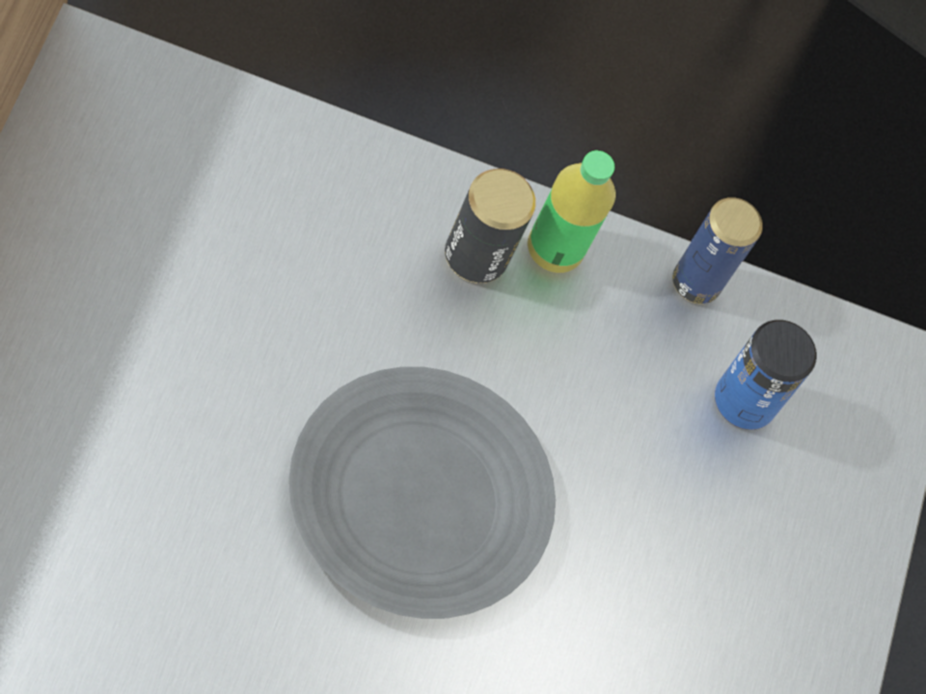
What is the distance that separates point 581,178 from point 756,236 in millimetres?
182

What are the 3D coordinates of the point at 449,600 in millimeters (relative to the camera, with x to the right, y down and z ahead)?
(-13, 233, 2135)

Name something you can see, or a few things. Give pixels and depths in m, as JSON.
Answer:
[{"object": "plate", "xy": [422, 493], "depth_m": 2.190}]

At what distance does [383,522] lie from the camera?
7.116 feet

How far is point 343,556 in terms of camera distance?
2136 millimetres

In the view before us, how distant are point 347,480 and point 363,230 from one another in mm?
271

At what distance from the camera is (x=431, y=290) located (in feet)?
7.52

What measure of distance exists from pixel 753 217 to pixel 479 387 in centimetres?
31.3

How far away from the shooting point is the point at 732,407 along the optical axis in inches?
89.39

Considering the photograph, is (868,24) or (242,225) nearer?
(242,225)

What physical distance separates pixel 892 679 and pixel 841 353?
2.662ft

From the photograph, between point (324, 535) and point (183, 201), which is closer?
point (324, 535)

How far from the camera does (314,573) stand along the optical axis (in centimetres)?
213.7

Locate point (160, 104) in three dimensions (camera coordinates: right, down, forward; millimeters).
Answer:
(-302, -242, 2317)

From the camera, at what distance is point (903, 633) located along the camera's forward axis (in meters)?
3.06

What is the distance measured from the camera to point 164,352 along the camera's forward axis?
7.223ft

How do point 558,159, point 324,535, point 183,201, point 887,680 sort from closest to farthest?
1. point 324,535
2. point 183,201
3. point 887,680
4. point 558,159

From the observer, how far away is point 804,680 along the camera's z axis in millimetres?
2194
